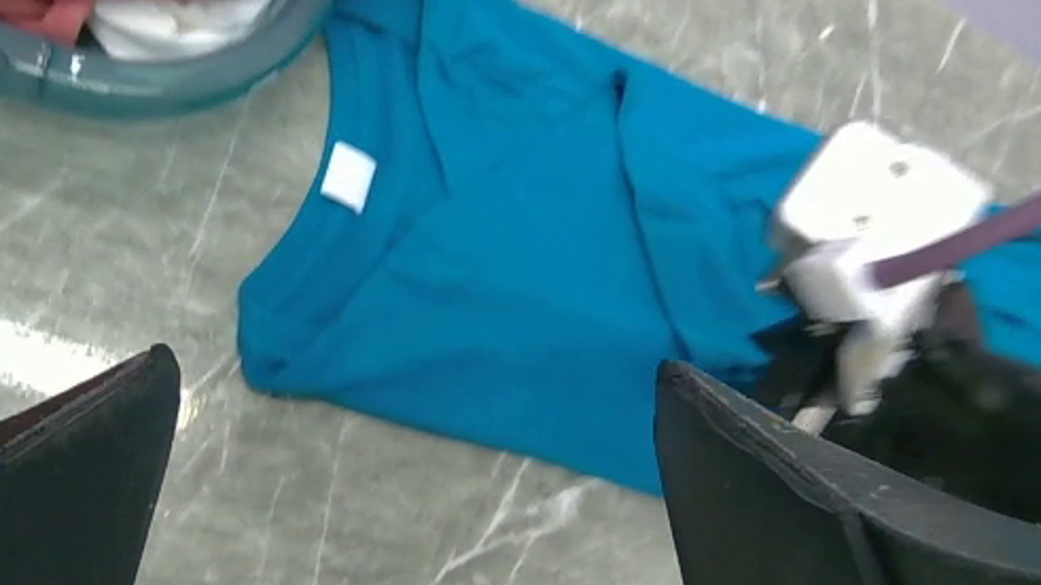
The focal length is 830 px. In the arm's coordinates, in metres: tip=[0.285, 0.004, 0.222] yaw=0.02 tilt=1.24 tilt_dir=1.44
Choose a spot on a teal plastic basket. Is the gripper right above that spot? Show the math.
Teal plastic basket: pixel (28, 71)
Where the gripper would land: (228, 473)
Offset right in the image ≈ -0.089 m
Offset up in the image ≈ 0.119 m
Image right, in the arm's axes = (cos(yaw), sin(yaw)) = (cos(0.02), sin(0.02)) = (1.000, 0.020)
Image up, in the arm's axes = (-sin(yaw), cos(yaw)) = (-0.020, 1.000)
Move = offset right · image right + offset up · image up = -0.089 · (1.000, 0.020) + 0.119 · (-0.020, 1.000) = (-0.091, 0.117) m
Goal = tip + move = (0.285, 0.004) + (-0.091, 0.117) = (0.194, 0.121) m
Length of the move = √((-0.091)² + 0.117²) = 0.148 m
Lined up (within 0.02 m)? 0.148 ≥ 0.02, so no
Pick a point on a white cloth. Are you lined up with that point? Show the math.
White cloth: pixel (185, 22)
Where the gripper would land: (228, 473)
Offset right in the image ≈ -0.040 m
Offset up in the image ≈ 0.180 m
Image right, in the arm's axes = (cos(yaw), sin(yaw)) = (cos(0.02), sin(0.02)) = (1.000, 0.020)
Image up, in the arm's axes = (-sin(yaw), cos(yaw)) = (-0.020, 1.000)
Move = offset right · image right + offset up · image up = -0.040 · (1.000, 0.020) + 0.180 · (-0.020, 1.000) = (-0.044, 0.179) m
Goal = tip + move = (0.285, 0.004) + (-0.044, 0.179) = (0.241, 0.183) m
Length of the move = √((-0.044)² + 0.179²) = 0.184 m
Lined up (within 0.02 m)? 0.184 ≥ 0.02, so no
